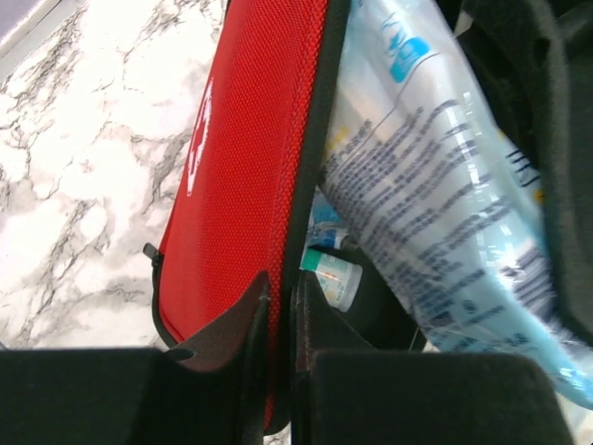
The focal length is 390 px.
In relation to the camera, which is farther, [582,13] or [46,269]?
[46,269]

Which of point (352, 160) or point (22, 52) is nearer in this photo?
point (352, 160)

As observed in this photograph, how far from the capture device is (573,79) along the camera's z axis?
4.25 inches

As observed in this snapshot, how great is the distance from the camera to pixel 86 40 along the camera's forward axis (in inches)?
17.13

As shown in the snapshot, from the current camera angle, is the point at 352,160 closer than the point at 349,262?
Yes

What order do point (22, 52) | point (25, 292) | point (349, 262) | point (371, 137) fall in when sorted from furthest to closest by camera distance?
point (22, 52)
point (25, 292)
point (349, 262)
point (371, 137)

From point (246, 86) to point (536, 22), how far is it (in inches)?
4.02

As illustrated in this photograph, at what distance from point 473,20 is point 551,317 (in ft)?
0.35

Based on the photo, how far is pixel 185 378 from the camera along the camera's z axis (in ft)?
0.14

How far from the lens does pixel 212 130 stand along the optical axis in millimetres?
183

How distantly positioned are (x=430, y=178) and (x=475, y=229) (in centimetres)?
1.8

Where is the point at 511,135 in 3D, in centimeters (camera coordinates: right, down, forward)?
(7.1, -2.9, 12.8)

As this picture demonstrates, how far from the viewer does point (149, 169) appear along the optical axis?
0.42 metres

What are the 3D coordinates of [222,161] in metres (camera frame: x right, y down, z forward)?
(-0.032, -0.026, 0.172)

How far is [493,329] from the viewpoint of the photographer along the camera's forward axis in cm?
9.5

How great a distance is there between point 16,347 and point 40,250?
4.06 inches

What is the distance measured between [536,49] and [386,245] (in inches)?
2.82

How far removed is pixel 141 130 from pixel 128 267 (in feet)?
0.47

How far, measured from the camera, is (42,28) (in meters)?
0.44

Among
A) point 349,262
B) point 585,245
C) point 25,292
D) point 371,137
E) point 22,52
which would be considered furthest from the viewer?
point 22,52

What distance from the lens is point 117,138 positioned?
422 millimetres

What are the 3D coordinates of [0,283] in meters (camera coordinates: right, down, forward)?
(-0.312, 0.064, 0.414)

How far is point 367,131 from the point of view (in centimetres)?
12.0
